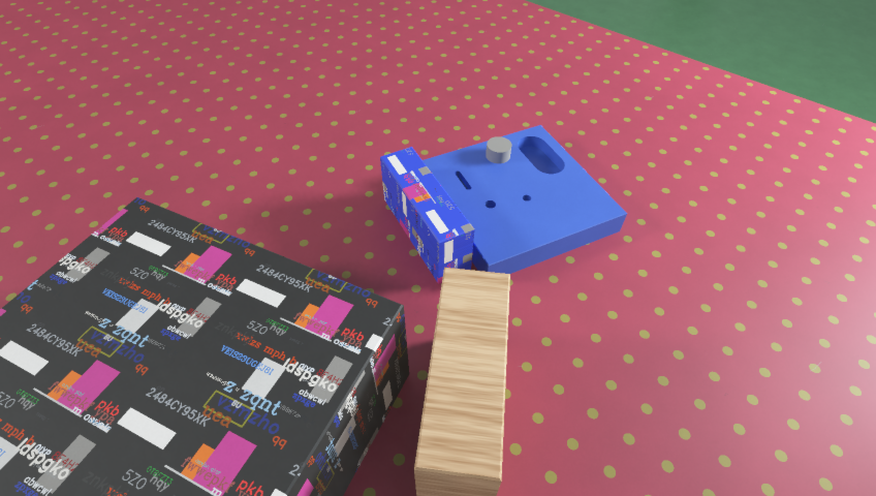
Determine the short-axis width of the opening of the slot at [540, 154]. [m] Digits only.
0.02
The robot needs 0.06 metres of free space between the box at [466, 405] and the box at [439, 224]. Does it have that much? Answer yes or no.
No.
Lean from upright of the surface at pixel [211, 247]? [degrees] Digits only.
90
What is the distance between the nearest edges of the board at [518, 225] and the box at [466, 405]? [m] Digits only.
0.04
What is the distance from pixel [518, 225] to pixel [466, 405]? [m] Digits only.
0.15
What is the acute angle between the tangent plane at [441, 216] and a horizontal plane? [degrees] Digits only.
0
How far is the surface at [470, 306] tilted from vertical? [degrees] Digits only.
90
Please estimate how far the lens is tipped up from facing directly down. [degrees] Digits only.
40
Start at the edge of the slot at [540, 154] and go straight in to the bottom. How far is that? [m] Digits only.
0.01
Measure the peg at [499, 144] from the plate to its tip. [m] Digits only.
0.01
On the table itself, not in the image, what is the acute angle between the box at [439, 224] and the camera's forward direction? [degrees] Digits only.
28
